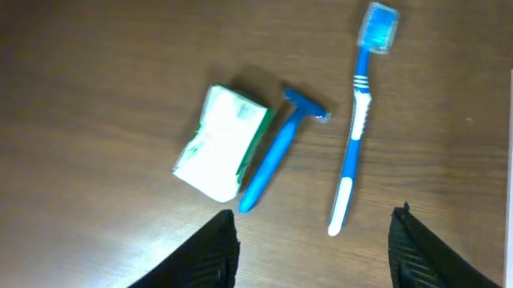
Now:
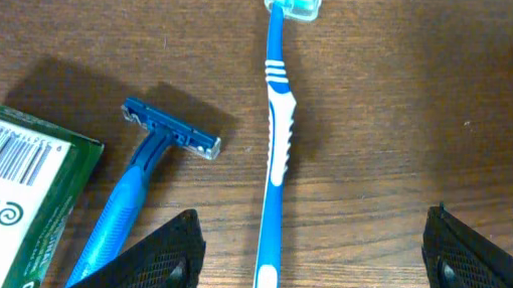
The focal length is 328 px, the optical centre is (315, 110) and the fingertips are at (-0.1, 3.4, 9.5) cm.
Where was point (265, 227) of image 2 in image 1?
[347, 159]
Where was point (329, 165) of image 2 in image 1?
[386, 133]
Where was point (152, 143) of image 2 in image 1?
[298, 112]
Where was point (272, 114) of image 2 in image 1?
[355, 104]
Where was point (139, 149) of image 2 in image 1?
[292, 114]
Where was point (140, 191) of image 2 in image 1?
[293, 134]
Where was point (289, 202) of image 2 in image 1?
[362, 150]
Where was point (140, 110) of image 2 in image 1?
[292, 95]
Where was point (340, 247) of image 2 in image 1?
[387, 176]
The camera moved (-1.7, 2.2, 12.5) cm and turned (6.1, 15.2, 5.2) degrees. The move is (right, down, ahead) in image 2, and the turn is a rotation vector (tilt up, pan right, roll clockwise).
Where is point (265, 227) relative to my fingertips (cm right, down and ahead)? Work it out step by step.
Match in image 1: (347, 159)
Lens distortion: small
Corrected for the turn = (347, 159) rotated by (-6.1, -15.2, -5.2) degrees = (265, 197)
Parallax in y = 197 − 227 = -30 px
Pixels from centre = 197 − 110 = 87 px
Depth = (focal length × move down − pixels from centre × move ahead) / parallax = (328 × 2.2 − 87 × 12.5) / (-30) = (721.6 − 1087.5) / (-30) = -365.9 / (-30) = 12.2 cm
Right of the camera = (x − centre x) × depth / focal length = (265 − 315) × 12.2 / 328 = -1.9 cm
Down from the camera = (y − centre y) × depth / focal length = (227 − 110) × 12.2 / 328 = 4.4 cm
Offset = (right, down, depth) − fingertips = (-1.9, 4.4, 12.2) − (-0.1, 3.4, 9.5) = (-1.8, 1.0, 2.7) cm
Between the fingers? no
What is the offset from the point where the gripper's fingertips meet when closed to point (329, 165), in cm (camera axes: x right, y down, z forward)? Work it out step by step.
Match in image 1: (386, 133)
Lens distortion: small
Corrected for the turn = (386, 133) rotated by (-6.1, -15.2, -5.2) degrees = (302, 165)
Parallax in x = 302 − 329 = -27 px
Pixels from centre = 302 − 315 = -13 px
Depth = (focal length × move right − pixels from centre × move ahead) / parallax = (328 × (-1.7) − (-13) × 12.5) / (-27) = (-557.6 − (-162.5)) / (-27) = -395.1 / (-27) = 14.6 cm
Right of the camera = (x − centre x) × depth / focal length = (329 − 315) × 14.6 / 328 = 0.6 cm
Down from the camera = (y − centre y) × depth / focal length = (165 − 110) × 14.6 / 328 = 2.4 cm
Offset = (right, down, depth) − fingertips = (0.6, 2.4, 14.6) − (-0.1, 3.4, 9.5) = (0.7, -1.0, 5.1) cm
Between the fingers? no
